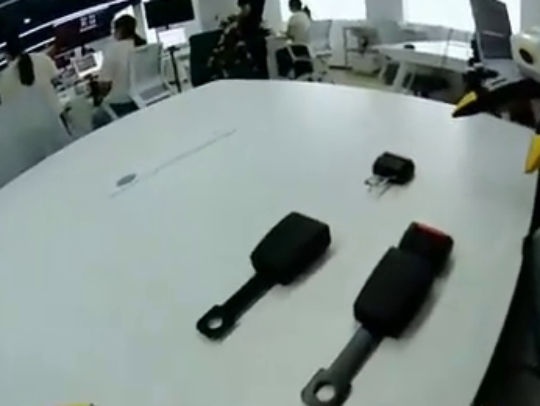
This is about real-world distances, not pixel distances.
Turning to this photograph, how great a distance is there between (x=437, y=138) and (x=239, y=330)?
490mm

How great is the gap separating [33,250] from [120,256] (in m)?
0.196

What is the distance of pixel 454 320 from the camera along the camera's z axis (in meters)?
0.235

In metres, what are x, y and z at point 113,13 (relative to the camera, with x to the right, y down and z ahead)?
(-2.916, -3.649, 4.962)

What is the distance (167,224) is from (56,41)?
614.0 cm

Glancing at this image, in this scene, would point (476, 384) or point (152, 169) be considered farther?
point (152, 169)

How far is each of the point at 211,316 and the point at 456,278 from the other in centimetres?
23.2

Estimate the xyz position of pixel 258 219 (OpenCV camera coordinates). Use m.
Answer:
(-0.014, 0.020, 0.395)

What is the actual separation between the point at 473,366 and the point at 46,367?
38.7cm

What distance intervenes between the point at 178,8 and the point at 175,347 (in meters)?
3.048

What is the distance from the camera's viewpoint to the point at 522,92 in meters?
0.317

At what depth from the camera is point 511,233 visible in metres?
0.312

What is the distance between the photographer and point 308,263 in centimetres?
31.4

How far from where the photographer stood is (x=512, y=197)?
37.1 centimetres

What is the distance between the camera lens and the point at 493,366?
20.2 centimetres

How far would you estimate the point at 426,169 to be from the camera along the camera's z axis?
1.480ft

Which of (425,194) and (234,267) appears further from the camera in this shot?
(425,194)

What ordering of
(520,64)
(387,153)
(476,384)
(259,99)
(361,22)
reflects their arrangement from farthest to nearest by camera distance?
1. (361,22)
2. (259,99)
3. (387,153)
4. (520,64)
5. (476,384)

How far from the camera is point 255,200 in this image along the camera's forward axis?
1.417ft

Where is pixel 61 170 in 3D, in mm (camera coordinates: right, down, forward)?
(-505, -94, 689)

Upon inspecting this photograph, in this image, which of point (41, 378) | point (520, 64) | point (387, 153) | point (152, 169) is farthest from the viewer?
point (152, 169)

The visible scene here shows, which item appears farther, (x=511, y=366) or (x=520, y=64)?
(x=520, y=64)

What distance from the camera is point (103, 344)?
0.264 meters
